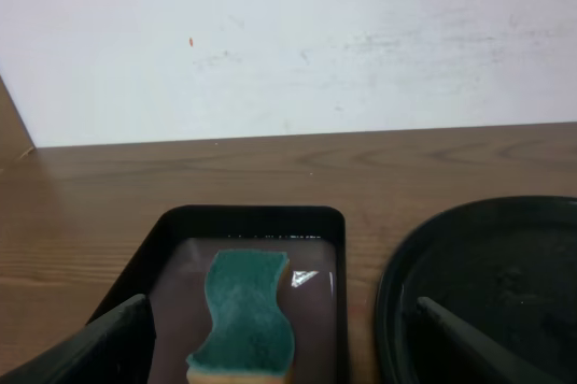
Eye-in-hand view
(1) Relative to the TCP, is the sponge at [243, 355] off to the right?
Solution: No
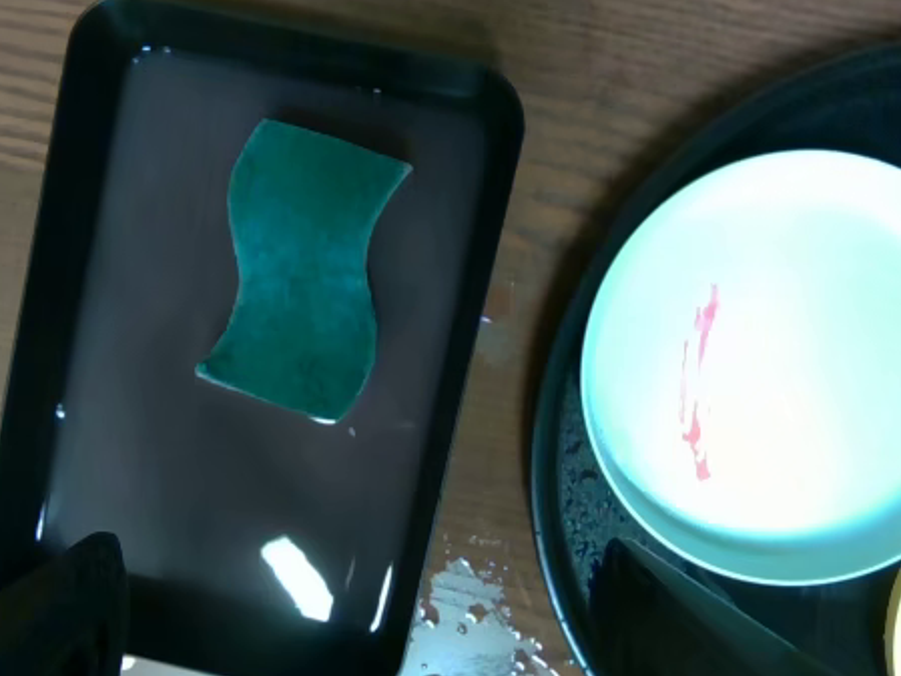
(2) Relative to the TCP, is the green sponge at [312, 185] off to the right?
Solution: No
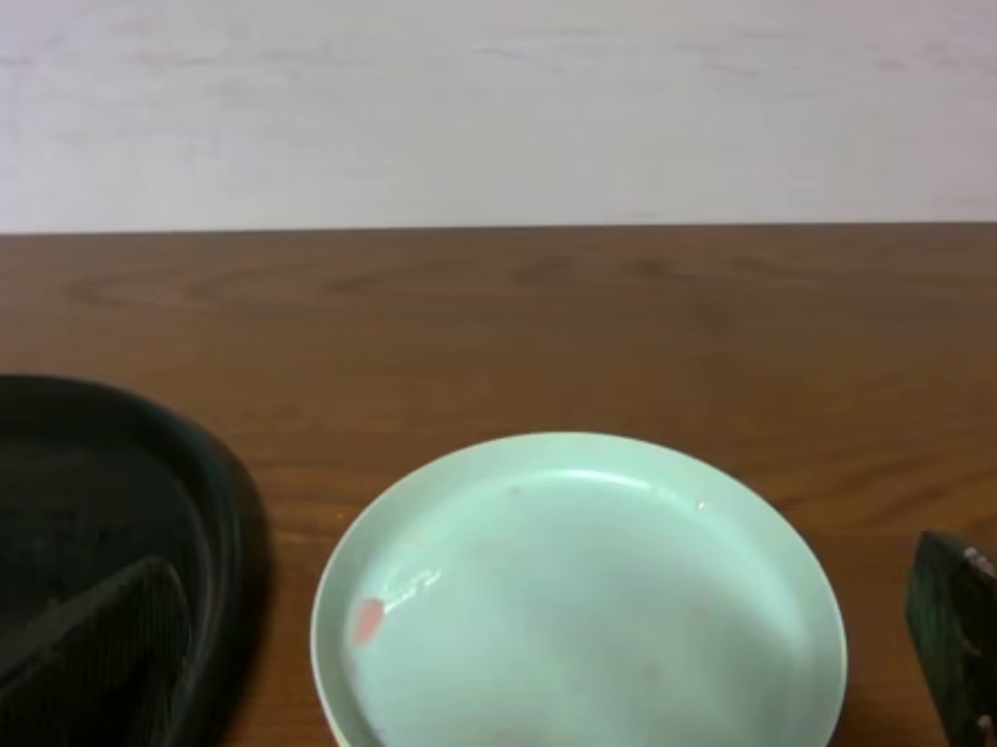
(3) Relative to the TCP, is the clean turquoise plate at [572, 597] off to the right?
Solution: Yes
